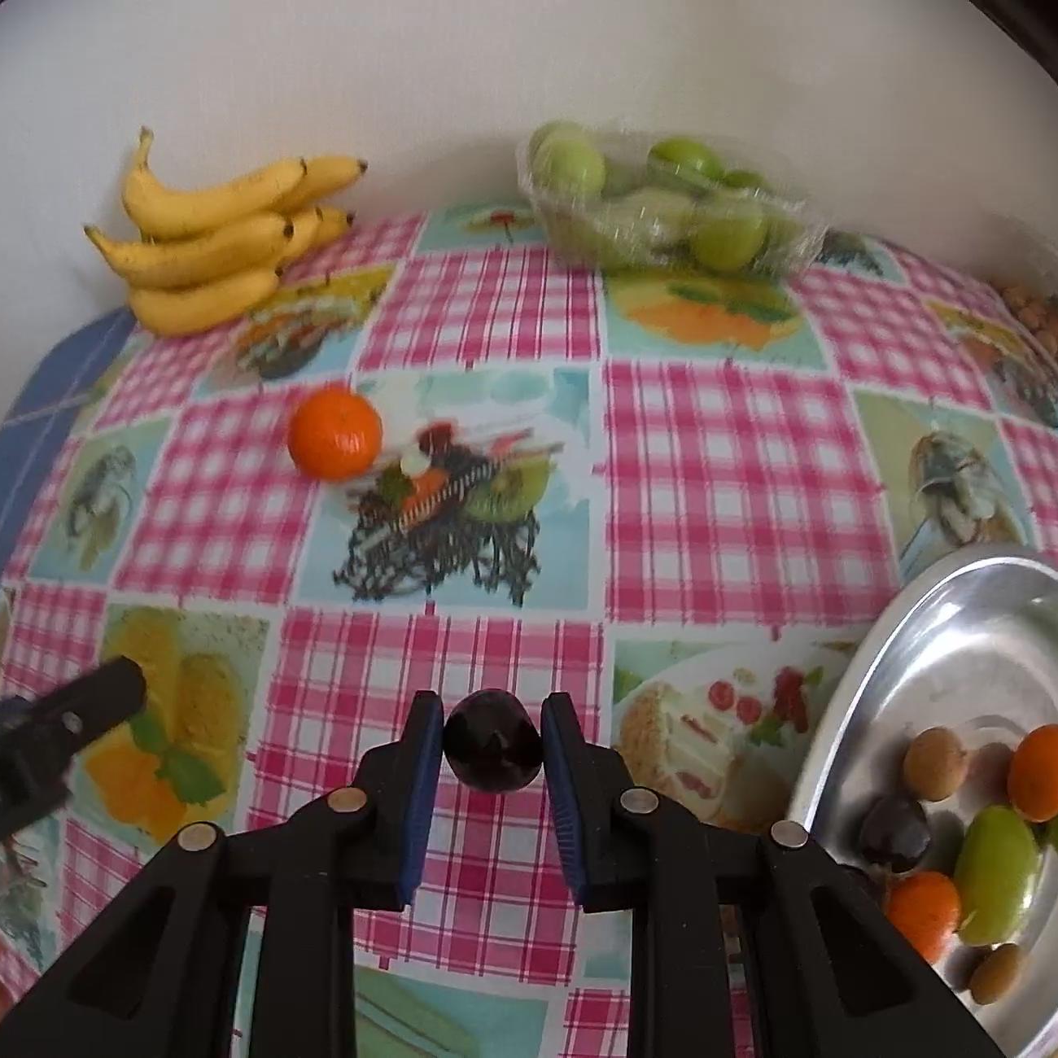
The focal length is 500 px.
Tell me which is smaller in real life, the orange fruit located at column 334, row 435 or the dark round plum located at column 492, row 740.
the dark round plum
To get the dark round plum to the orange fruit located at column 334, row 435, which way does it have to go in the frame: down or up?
up
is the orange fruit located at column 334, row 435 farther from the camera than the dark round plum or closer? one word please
farther
